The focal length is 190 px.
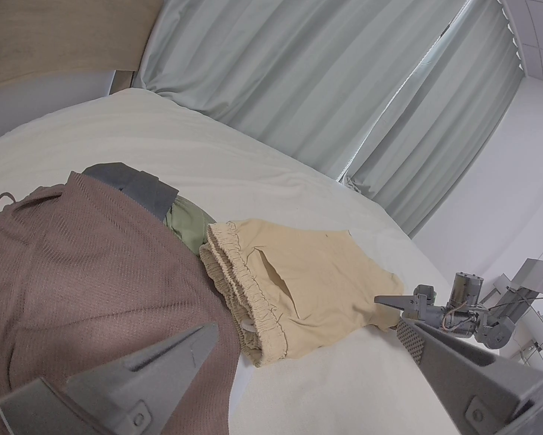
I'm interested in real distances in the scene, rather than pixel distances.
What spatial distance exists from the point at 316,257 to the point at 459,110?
1.957 metres

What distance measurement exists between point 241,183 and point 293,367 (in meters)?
0.429

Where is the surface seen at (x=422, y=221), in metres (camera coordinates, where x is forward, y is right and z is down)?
(1.797, 1.721, 0.031)

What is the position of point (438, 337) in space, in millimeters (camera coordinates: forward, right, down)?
(54, 69, 51)

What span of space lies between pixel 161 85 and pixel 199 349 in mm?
1190

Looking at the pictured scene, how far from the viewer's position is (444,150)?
1.294 metres

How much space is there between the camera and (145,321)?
0.128m

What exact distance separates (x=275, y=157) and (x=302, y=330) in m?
0.882

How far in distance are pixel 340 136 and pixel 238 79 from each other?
0.732 m

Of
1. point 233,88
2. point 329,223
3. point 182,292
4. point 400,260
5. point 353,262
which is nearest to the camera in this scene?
point 182,292

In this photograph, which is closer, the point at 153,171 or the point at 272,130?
the point at 153,171

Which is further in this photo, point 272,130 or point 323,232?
point 272,130

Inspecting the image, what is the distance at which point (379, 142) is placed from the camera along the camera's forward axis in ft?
4.023

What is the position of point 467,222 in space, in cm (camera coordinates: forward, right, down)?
(139.8, 204.4, 3.0)

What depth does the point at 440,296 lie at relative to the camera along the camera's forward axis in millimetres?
578

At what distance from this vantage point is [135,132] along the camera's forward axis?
44.2cm

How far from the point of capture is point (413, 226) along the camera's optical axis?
1.774 metres

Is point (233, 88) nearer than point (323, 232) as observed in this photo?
No

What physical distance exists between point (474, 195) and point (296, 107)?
80.57 inches

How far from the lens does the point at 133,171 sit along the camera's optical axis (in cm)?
25.6

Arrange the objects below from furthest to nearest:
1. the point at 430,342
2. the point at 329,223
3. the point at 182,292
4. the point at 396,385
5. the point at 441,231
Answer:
the point at 441,231 → the point at 329,223 → the point at 396,385 → the point at 182,292 → the point at 430,342

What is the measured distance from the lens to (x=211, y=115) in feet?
3.242

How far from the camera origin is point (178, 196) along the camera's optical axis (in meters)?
0.306
